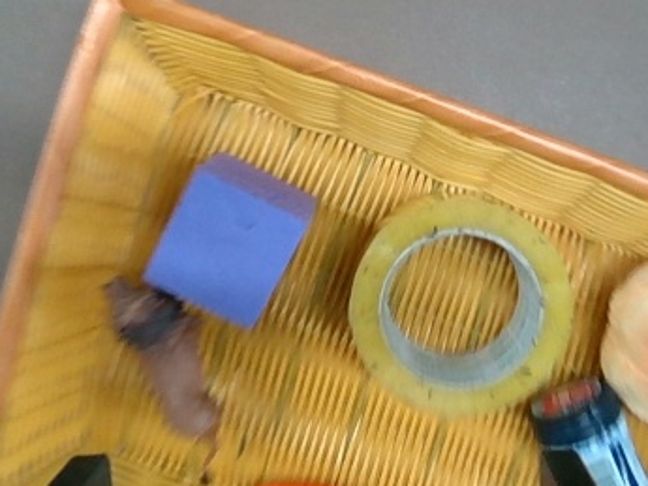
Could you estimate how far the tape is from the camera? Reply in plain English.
Looks like 37.0 centimeters.
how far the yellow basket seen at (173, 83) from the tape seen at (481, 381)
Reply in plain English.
I get 22.5 centimeters.
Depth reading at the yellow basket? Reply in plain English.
Estimated at 38.8 centimeters.
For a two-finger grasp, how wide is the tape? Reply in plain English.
I'd say 11.1 centimeters.
